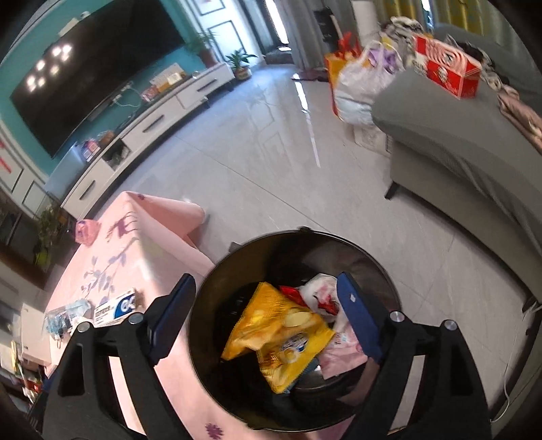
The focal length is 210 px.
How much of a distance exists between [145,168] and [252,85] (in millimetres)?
1274

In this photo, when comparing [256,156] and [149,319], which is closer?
[149,319]

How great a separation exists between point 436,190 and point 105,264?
846 millimetres

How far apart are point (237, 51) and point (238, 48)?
3.75 inches

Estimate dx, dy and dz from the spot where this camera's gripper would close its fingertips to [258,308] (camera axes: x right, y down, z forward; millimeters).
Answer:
(-15, 90, 149)

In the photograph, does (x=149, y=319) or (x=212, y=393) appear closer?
(x=149, y=319)

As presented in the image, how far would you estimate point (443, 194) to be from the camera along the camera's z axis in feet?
1.398

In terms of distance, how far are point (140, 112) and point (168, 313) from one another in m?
1.978

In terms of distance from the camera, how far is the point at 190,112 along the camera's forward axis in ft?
5.516

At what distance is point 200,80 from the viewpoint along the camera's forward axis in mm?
1544

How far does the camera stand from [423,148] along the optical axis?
0.357 meters

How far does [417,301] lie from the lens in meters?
0.463

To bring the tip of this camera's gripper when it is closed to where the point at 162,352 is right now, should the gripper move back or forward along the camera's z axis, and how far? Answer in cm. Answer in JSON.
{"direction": "back", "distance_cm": 6.6}

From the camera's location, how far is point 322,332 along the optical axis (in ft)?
0.809

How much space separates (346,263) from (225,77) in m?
2.119

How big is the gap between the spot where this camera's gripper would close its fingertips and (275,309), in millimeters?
159

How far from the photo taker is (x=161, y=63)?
1390 mm

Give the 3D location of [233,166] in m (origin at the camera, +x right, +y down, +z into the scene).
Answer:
(-0.183, -0.280, 1.061)

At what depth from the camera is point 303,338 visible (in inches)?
9.49

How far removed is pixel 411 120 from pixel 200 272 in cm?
65.2

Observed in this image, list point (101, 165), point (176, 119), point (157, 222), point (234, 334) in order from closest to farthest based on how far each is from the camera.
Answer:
1. point (234, 334)
2. point (157, 222)
3. point (101, 165)
4. point (176, 119)

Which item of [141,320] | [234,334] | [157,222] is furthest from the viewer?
[157,222]

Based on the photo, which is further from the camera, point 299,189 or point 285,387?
point 299,189

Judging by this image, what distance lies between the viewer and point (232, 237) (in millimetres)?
800

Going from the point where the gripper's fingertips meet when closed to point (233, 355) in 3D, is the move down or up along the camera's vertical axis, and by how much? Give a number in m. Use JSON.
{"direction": "down", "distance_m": 0.136}

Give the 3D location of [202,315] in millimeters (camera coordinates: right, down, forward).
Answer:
(-81, 116, 226)

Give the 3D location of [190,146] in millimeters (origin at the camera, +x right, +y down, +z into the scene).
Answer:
(-574, -542, 1392)
